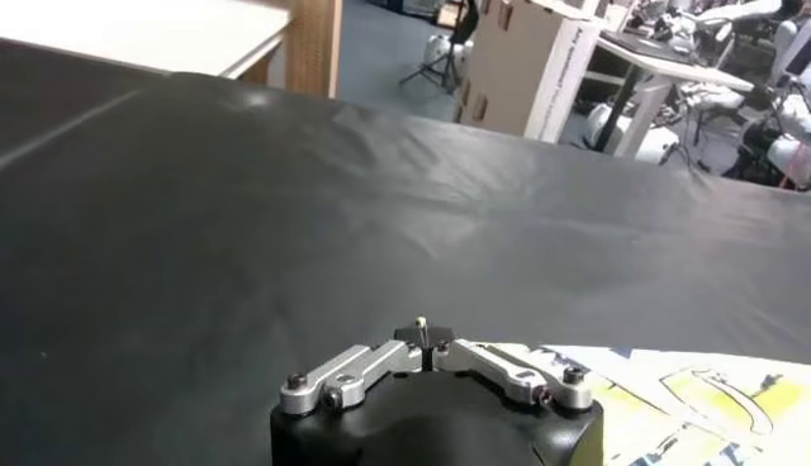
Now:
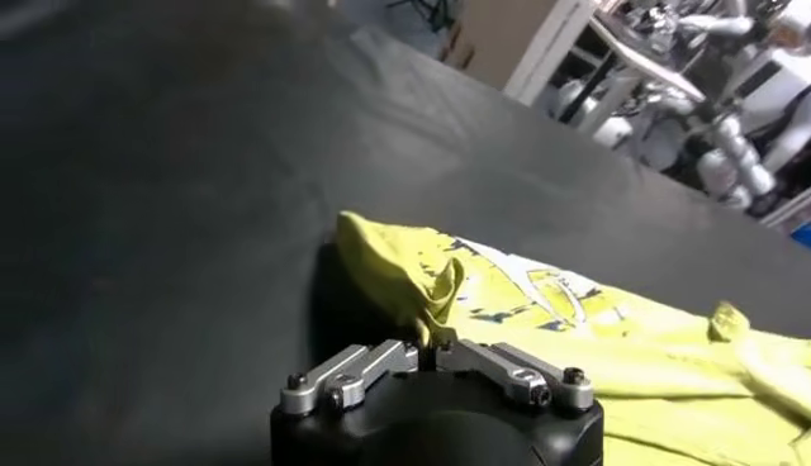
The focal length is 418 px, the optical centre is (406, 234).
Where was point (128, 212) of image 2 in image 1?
out of view
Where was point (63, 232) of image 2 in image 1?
out of view
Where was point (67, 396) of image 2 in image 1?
out of view
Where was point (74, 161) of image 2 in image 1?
out of view
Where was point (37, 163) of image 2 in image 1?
out of view
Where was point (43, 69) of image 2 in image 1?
out of view
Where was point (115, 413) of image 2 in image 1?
out of view
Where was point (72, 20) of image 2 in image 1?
out of view
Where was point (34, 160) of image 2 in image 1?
out of view
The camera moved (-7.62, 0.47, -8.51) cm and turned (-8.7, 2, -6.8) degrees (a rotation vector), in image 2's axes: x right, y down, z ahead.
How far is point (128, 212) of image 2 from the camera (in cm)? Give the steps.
Match in image 1: out of view, so can't triangulate
Estimated depth: about 26.4 cm
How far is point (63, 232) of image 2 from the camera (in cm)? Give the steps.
Match in image 1: out of view, so can't triangulate
Estimated depth: about 24.3 cm
